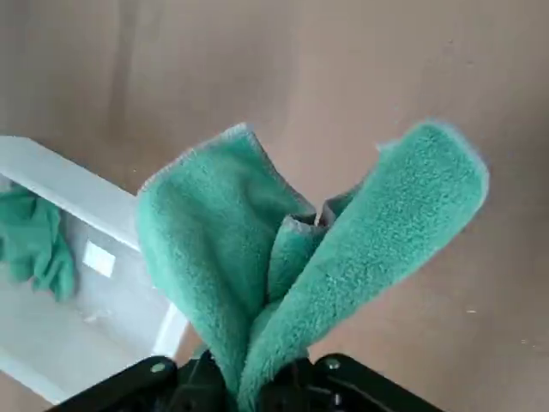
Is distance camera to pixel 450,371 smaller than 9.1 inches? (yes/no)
no
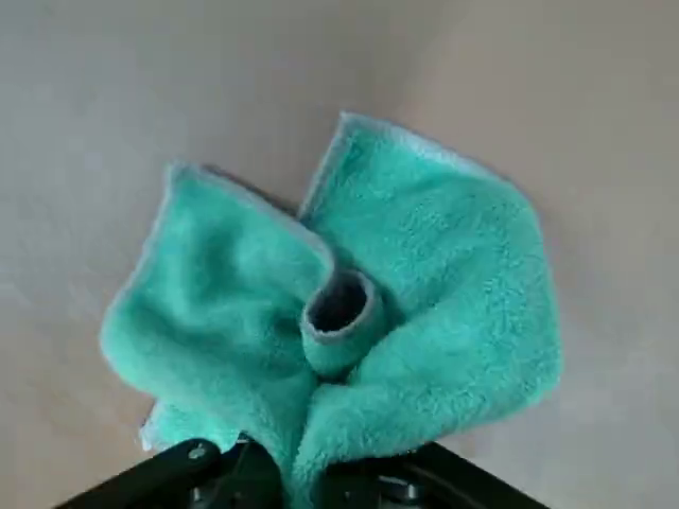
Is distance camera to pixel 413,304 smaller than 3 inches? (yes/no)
no
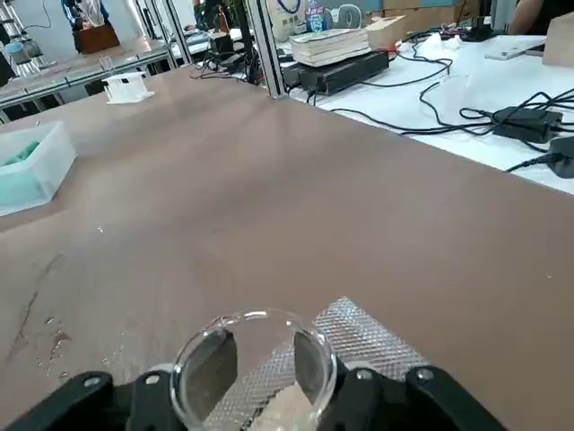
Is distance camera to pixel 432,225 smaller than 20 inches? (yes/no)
yes
